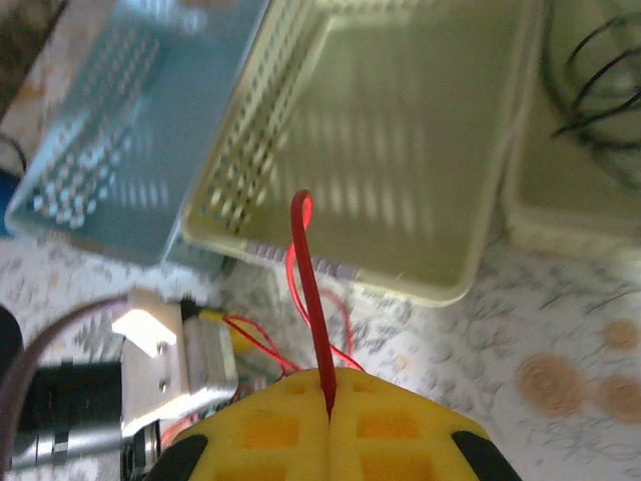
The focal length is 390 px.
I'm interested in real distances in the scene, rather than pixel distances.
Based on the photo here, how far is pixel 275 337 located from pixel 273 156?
0.17m

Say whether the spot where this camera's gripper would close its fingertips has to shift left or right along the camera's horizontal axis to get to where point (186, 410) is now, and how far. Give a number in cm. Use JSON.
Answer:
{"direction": "left", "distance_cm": 7.1}

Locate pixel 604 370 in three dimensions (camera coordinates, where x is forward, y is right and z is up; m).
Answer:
(0.245, 0.178, -0.082)

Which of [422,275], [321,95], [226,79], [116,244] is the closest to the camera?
[422,275]

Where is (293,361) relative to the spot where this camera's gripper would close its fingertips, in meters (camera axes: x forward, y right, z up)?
(0.222, -0.025, -0.062)

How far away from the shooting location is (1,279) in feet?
1.54

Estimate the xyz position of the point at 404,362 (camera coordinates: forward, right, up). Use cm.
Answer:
(28.7, 5.9, -9.0)

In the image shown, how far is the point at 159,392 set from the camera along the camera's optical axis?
193 millimetres

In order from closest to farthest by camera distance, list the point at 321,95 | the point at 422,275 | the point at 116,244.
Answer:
the point at 422,275 < the point at 321,95 < the point at 116,244

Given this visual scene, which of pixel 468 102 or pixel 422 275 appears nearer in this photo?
pixel 422 275

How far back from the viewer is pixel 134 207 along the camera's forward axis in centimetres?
42.8

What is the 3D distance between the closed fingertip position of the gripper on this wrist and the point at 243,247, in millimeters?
183

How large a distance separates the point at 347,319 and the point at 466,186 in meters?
0.14

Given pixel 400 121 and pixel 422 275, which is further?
pixel 400 121

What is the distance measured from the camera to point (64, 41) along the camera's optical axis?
1.983 feet

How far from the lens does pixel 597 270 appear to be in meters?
0.26

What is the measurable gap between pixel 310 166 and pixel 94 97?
260 mm

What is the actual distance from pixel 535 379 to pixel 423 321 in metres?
0.08

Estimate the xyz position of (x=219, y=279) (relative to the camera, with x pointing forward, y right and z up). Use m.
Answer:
(0.364, -0.096, -0.036)

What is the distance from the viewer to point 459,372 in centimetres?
27.2

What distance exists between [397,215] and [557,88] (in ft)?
0.54

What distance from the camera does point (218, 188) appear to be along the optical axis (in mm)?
316

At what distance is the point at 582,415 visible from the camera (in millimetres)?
241

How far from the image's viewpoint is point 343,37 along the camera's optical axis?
1.338 ft

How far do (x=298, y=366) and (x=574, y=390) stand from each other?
19.1 centimetres

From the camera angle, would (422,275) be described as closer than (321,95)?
Yes

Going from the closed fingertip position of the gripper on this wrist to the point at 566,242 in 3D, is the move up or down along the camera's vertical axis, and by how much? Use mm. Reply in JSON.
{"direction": "up", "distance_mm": 34}
